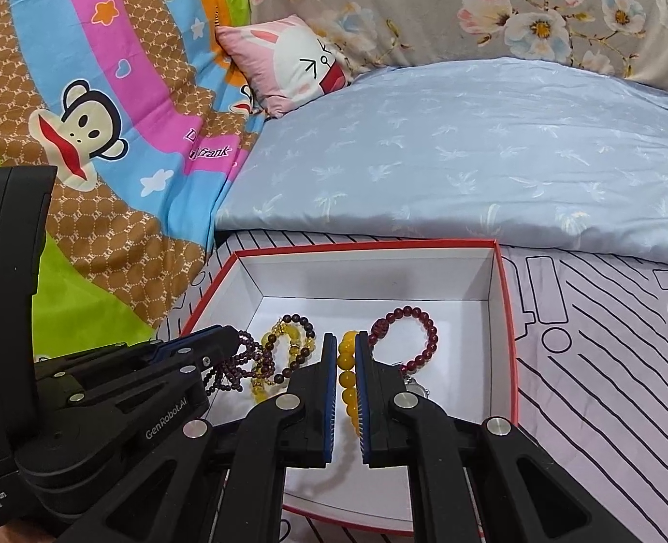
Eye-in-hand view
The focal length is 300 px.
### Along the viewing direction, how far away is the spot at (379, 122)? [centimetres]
49.2 centimetres

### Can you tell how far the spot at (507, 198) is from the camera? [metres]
0.257 metres

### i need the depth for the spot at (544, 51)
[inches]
21.9 inches

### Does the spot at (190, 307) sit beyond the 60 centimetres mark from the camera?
no

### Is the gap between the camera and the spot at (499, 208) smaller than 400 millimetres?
yes

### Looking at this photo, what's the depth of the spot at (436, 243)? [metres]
0.206 metres

